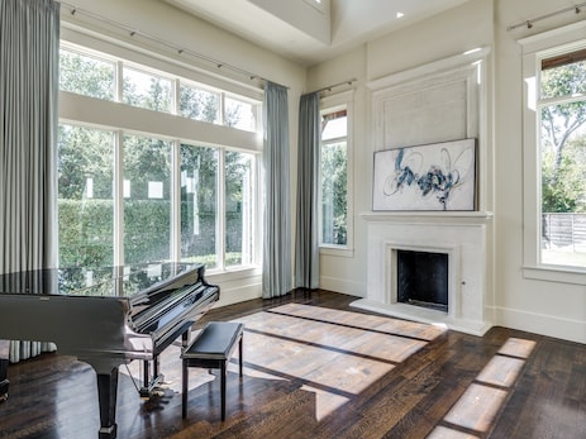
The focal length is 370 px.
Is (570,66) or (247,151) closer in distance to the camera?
(570,66)

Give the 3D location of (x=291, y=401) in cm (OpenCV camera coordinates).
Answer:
(-2, 126, 256)

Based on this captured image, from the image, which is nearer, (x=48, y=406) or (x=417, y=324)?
(x=48, y=406)

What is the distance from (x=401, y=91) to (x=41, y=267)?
187 inches

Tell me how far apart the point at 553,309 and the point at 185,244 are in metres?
4.25

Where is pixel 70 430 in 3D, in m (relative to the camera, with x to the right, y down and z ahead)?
(-1.33, 1.26, 2.13)

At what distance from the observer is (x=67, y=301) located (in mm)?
1920

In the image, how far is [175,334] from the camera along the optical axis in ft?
7.47

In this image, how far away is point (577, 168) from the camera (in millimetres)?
4001

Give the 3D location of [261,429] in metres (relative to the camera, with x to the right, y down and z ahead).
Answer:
(-0.20, 1.26, 2.22)

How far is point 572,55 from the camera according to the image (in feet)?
13.3

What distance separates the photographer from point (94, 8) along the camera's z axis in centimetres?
370

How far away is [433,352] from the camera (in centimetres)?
357

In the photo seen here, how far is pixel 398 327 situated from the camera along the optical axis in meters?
4.33

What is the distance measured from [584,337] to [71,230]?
5.25 metres

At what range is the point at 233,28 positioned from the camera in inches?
196

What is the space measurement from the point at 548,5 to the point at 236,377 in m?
4.89

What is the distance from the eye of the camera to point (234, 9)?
4492 mm

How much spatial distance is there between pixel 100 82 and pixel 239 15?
76.0 inches

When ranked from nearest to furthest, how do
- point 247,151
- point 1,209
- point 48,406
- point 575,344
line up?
point 48,406 → point 1,209 → point 575,344 → point 247,151

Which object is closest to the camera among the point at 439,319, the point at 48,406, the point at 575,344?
the point at 48,406

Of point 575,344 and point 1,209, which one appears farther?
point 575,344

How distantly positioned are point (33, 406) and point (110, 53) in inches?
134
